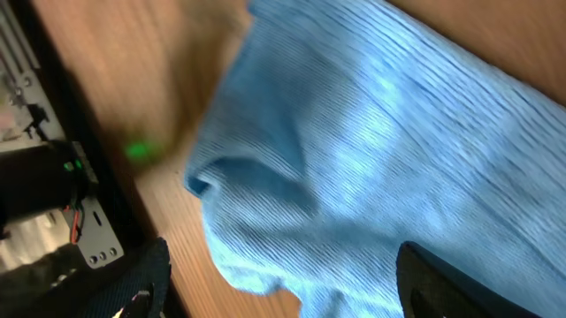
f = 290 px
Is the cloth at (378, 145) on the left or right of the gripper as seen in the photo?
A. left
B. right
B

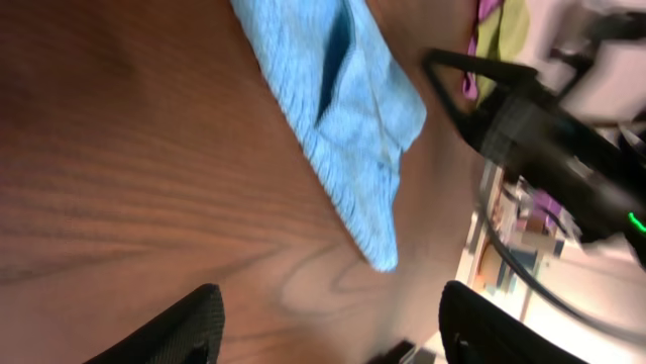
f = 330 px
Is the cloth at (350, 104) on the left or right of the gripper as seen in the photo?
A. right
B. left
A

